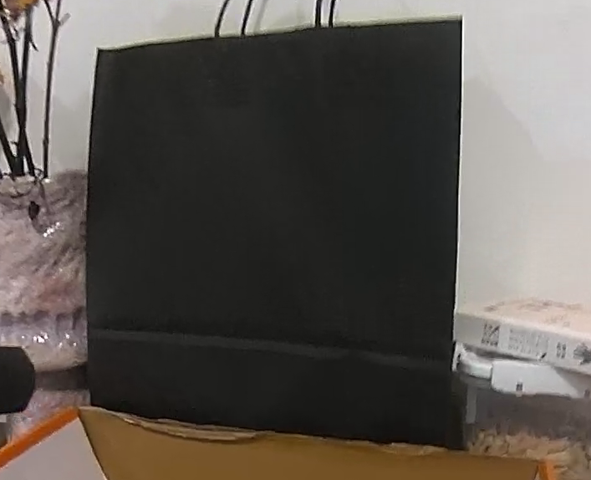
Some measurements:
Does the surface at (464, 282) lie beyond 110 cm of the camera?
no
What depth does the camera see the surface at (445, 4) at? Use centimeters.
44.4 cm
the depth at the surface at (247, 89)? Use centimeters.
38.0 cm
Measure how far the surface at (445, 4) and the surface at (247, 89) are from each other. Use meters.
0.178 m
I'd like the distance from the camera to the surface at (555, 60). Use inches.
16.7 in
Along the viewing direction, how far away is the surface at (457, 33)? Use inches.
12.9 in
